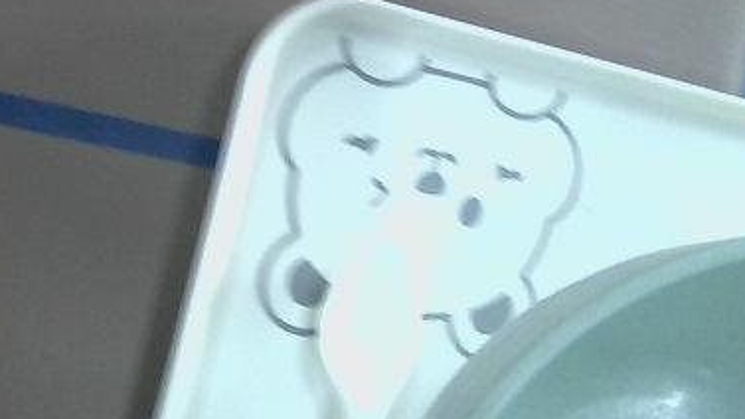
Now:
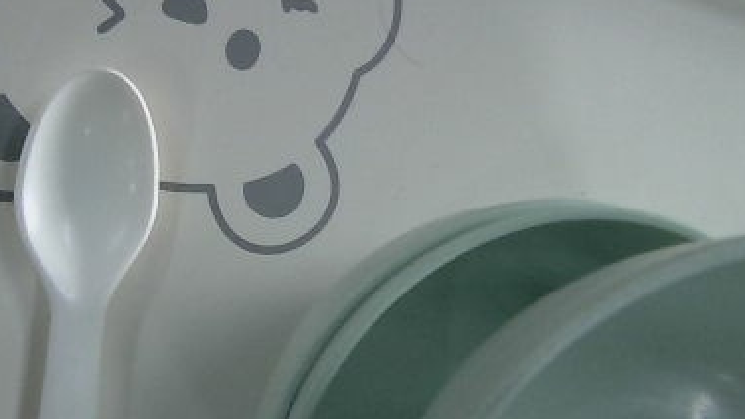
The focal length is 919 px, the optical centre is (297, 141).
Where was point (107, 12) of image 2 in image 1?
[378, 193]
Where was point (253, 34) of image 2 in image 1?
[477, 200]
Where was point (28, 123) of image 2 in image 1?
[324, 278]
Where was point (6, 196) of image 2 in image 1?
[308, 333]
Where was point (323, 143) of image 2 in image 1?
[525, 276]
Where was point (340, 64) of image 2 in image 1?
[536, 217]
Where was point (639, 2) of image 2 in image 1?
out of view
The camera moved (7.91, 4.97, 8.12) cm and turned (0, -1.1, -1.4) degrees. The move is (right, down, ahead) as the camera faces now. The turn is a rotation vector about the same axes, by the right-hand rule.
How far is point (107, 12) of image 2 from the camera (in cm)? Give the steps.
Same point in image 1: (378, 193)
Lens distortion: small
Without the rotation = (378, 193) rotated by (0, 1.1, 1.4) degrees = (395, 195)
Disparity in x = 395 - 107 = 288 px
Pixels from centre = 395 - 297 = 98 px
Depth = (focal length * move right - pixels from centre * move ahead) / disparity = (919 * 7.91 - 98 * 8.12) / 288 = (7269.29 - 795.76) / 288 = 6473.53 / 288 = 22.5 cm
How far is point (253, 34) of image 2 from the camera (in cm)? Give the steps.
Same point in image 1: (477, 200)
Lens distortion: small
Without the rotation = (477, 200) rotated by (0, 1.1, 1.4) degrees = (494, 205)
Disparity in x = 494 - 253 = 241 px
Pixels from centre = 494 - 297 = 197 px
Depth = (focal length * move right - pixels from centre * move ahead) / disparity = (919 * 7.91 - 197 * 8.12) / 241 = (7269.29 - 1599.64) / 241 = 5669.65 / 241 = 23.5 cm
